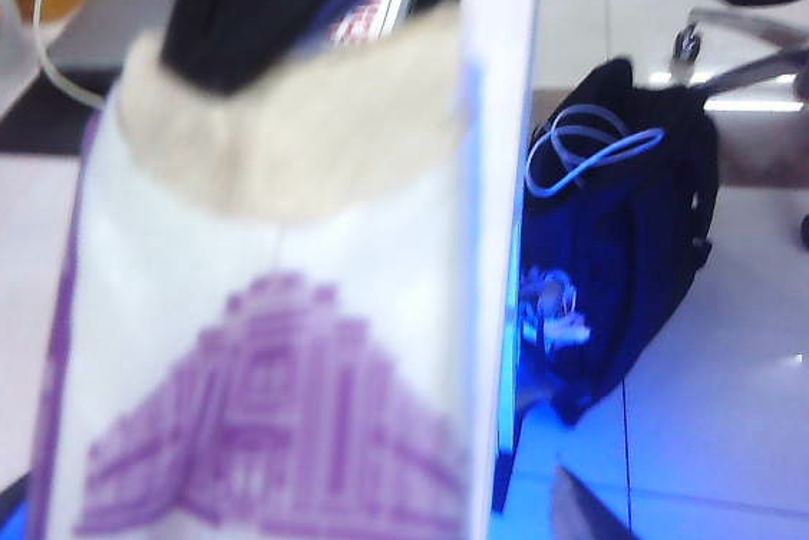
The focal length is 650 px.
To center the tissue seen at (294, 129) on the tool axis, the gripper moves 0.2 centimetres to the right and 5.3 centimetres up.
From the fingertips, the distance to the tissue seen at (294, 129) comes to 5.3 centimetres.
